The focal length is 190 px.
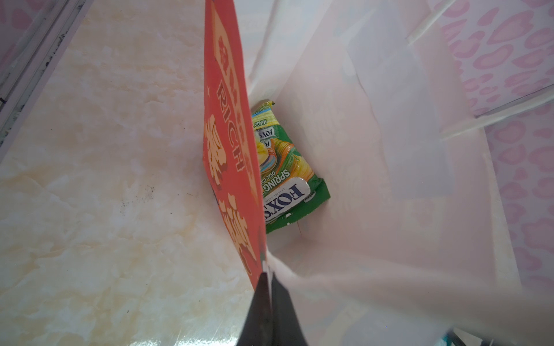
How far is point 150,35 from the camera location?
0.348m

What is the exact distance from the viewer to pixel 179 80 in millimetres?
345

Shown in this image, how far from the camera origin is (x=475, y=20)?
17.62 inches

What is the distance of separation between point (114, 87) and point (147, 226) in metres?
0.213

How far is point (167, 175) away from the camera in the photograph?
0.983 feet

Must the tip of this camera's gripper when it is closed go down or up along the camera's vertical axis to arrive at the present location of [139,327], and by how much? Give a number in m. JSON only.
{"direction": "down", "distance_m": 0.133}

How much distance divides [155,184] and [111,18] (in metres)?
0.286

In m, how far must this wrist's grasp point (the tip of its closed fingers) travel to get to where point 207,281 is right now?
0.231

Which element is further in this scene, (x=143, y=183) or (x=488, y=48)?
(x=488, y=48)

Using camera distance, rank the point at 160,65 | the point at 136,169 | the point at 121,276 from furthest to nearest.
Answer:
the point at 160,65
the point at 136,169
the point at 121,276

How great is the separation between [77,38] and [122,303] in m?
0.378

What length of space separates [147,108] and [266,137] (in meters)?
0.220

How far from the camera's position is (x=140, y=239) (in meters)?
0.268

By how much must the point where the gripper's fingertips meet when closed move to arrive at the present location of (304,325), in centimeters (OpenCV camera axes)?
(2.9, 6.9, 6.7)

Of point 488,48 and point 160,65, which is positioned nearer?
point 160,65

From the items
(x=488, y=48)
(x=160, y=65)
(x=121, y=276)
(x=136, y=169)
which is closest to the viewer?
(x=121, y=276)

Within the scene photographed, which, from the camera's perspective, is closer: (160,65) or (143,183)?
(143,183)

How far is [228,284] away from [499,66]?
86.0 centimetres

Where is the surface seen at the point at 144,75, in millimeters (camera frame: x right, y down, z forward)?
(-213, -153, 326)

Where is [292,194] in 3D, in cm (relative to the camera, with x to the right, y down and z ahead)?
(2.6, 2.5, 23.2)

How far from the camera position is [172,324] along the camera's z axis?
25.7 centimetres

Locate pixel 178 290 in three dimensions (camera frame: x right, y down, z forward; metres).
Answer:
(-0.128, 0.153, 0.268)

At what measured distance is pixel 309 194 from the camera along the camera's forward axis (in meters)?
0.233

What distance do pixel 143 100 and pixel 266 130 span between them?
227mm

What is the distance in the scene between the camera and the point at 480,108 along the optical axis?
0.681 meters

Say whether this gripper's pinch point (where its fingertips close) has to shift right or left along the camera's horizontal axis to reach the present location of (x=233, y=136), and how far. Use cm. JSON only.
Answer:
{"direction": "left", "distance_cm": 1.8}

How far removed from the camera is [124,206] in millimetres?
272
